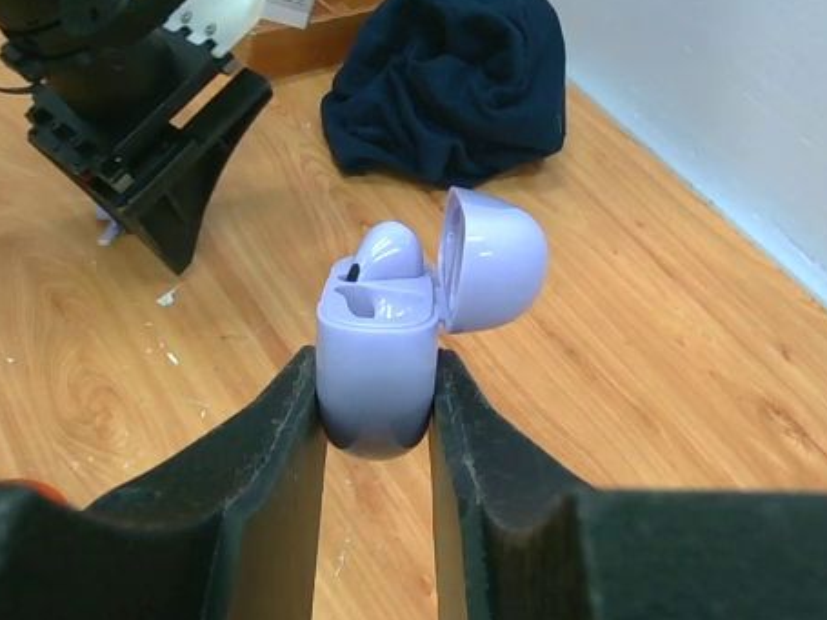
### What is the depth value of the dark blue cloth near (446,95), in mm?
516 mm, roughly.

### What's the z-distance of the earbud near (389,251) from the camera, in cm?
It's 13.4 cm away.

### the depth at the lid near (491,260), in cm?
11.2 cm or so.

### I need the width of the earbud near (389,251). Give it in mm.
It's about 12 mm across.

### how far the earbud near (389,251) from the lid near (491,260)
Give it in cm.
I'd say 2.7 cm.

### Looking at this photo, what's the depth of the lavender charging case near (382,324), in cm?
Its depth is about 11.0 cm.

